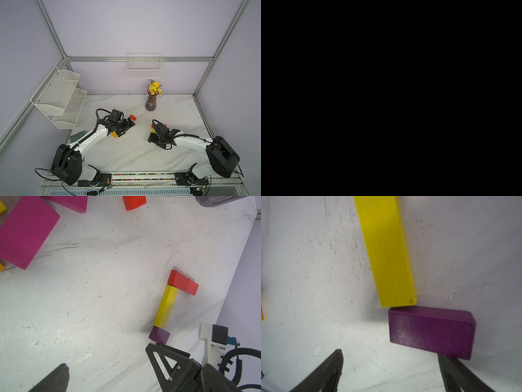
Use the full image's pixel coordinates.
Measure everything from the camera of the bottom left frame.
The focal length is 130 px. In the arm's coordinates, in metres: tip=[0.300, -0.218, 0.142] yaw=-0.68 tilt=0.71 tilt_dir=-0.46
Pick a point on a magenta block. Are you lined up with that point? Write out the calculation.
Magenta block: at (23, 230)
Going straight down, the gripper lands at: (79, 311)
Gap right in the picture ≈ -0.041 m
Gap up in the picture ≈ 0.092 m
Picture right, in the arm's axes = (cos(yaw), sin(yaw)) = (cos(-0.68), sin(-0.68)) = (0.778, -0.629)
Picture up, in the arm's axes = (-sin(yaw), cos(yaw)) = (0.629, 0.778)
Move = gap right × picture right + gap up × picture up = -0.041 × (0.778, -0.629) + 0.092 × (0.629, 0.778) = (0.026, 0.097) m
Target = tip + move = (0.300, -0.218) + (0.026, 0.097) = (0.326, -0.121) m
Distance to move = √(0.026² + 0.097²) = 0.100 m
Lined up (within 0.02 m)? 0.100 ≥ 0.02, so no
